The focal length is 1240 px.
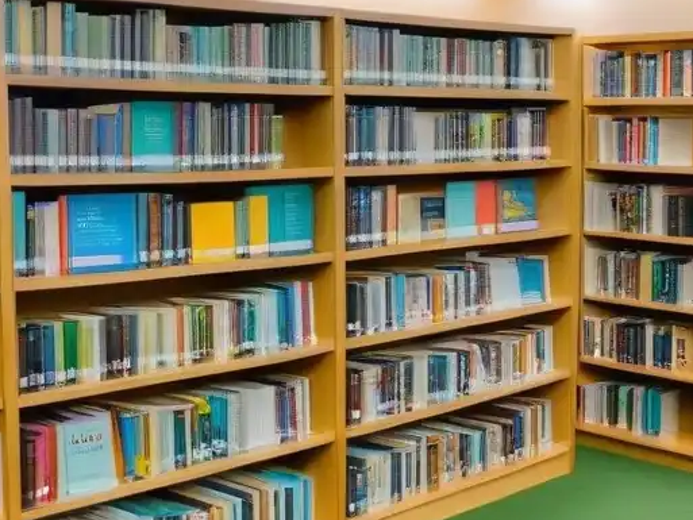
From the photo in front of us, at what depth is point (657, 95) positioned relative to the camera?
6.29 m

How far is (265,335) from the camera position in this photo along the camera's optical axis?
16.1ft

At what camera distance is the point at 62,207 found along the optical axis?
168 inches

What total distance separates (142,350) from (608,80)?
3.18 meters

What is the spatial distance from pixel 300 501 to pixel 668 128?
2.80 meters

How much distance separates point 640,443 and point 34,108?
12.3ft

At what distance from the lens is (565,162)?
6.04 meters

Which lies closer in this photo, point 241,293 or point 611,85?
point 241,293

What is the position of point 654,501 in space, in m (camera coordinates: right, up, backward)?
(1.47, -1.16, -5.81)

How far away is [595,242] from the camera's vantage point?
22.1 feet

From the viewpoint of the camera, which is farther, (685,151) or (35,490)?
(685,151)

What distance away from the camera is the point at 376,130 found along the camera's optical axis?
5.21 m

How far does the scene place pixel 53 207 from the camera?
13.9 ft

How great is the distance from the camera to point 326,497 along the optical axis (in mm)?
5214

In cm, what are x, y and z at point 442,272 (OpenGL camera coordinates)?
(44, -6, -563)

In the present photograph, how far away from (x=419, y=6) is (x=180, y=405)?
8.53 ft

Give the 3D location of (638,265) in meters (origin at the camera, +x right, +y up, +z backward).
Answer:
(1.55, -0.03, -6.45)

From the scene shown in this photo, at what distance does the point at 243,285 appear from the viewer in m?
5.18

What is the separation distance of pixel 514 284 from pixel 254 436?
169 centimetres

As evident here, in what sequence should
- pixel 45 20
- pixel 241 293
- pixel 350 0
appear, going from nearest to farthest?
1. pixel 45 20
2. pixel 241 293
3. pixel 350 0

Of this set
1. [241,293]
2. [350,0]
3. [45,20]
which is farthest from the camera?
[350,0]

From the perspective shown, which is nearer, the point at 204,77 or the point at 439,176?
the point at 204,77

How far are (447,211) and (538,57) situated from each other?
94 cm
